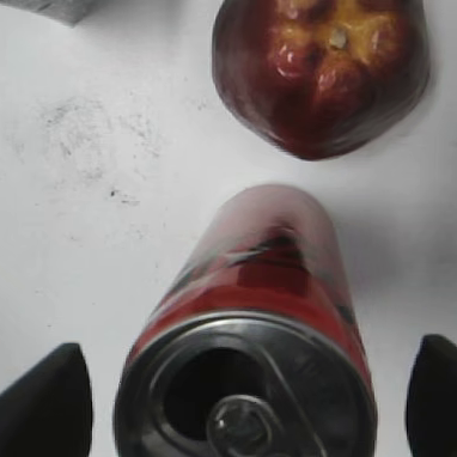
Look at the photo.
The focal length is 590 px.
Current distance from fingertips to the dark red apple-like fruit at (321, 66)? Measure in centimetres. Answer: Approximately 9.1 cm.
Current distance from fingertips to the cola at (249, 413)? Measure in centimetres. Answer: Approximately 0.5 cm.
